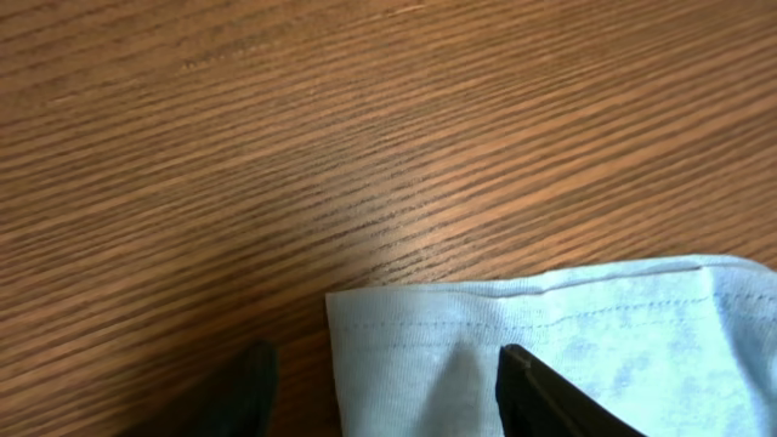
1. tcp to the blue cloth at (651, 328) along the approach axis, how far
(in millimeters) Roughly is fine.
In the gripper's forward direction, the gap from the tips to the blue cloth measures 27 mm.
2. Side offset from my fingertips to the blue cloth? (in millimeters) Roughly is fine.
The left/right gap between the gripper fingers and the blue cloth measures 85 mm right.
